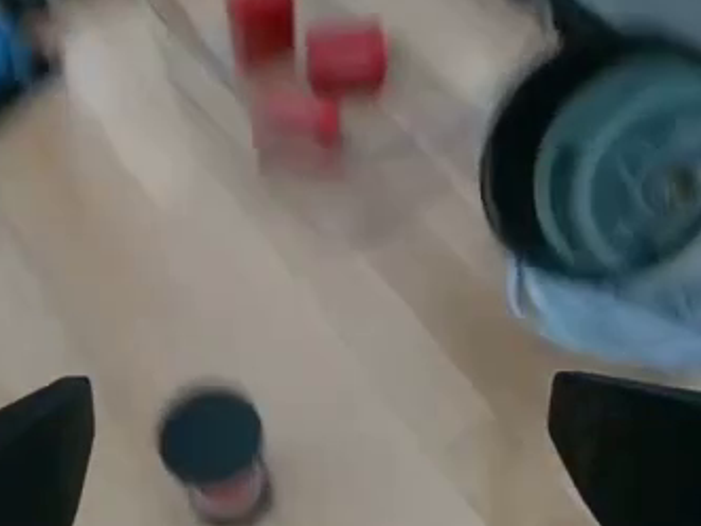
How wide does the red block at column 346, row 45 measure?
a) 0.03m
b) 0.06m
b
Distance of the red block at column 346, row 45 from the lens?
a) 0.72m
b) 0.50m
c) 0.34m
b
